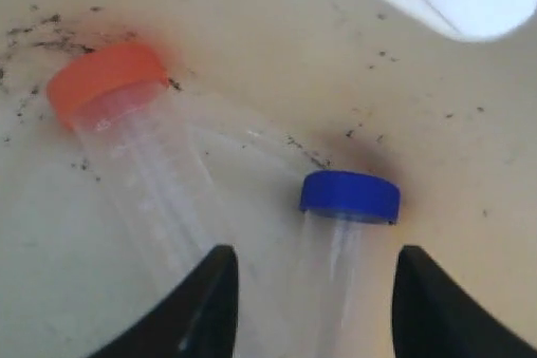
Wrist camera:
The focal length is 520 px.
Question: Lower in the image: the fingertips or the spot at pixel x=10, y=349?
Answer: The spot at pixel x=10, y=349.

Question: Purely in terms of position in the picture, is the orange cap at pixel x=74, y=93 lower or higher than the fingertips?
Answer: Higher.

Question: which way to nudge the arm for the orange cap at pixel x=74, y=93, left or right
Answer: Left.

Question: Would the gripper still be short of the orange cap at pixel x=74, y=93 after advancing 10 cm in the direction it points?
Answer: No.

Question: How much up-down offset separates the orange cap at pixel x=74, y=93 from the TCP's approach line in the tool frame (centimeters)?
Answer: Up 3 cm.

